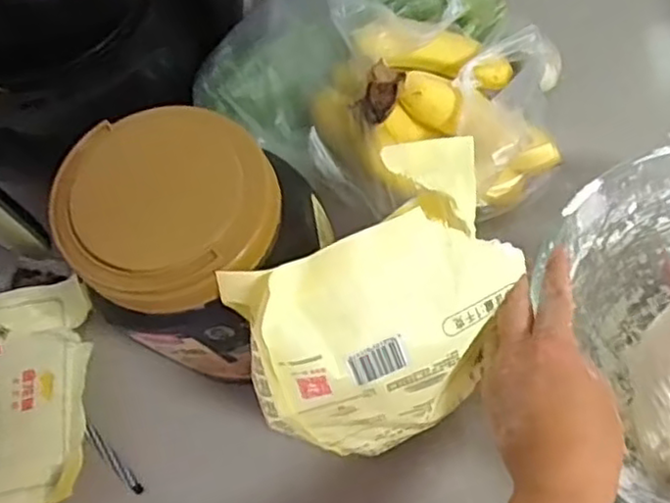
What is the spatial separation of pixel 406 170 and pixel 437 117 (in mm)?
169

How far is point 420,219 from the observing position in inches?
14.15

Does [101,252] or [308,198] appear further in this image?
[308,198]

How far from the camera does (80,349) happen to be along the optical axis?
21.65 inches

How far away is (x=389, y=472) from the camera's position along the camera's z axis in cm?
51.9

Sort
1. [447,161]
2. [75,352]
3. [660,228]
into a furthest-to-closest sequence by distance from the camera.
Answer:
1. [75,352]
2. [660,228]
3. [447,161]

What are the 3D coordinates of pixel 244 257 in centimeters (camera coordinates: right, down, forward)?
(-4.6, 0.3, 36.1)

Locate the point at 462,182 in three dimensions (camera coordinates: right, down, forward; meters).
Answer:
(0.065, -0.035, 0.340)

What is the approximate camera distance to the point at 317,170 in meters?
0.500

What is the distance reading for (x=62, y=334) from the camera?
1.817 ft

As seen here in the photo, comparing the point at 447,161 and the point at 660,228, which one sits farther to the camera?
the point at 660,228

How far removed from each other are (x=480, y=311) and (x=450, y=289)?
0.021 m

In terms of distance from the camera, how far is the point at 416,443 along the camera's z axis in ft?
1.681

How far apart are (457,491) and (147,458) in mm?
234

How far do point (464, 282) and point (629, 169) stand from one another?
0.564 feet

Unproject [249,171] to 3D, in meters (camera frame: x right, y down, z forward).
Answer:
(-0.044, -0.042, 0.363)

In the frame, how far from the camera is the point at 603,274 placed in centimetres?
50.0

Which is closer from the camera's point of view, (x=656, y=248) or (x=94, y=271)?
(x=94, y=271)

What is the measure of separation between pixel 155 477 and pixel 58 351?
12.0 cm

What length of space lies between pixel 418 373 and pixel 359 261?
0.071m

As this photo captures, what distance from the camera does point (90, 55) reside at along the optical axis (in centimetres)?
53.9

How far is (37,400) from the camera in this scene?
529 millimetres

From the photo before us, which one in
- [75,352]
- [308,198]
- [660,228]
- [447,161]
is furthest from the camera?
[75,352]
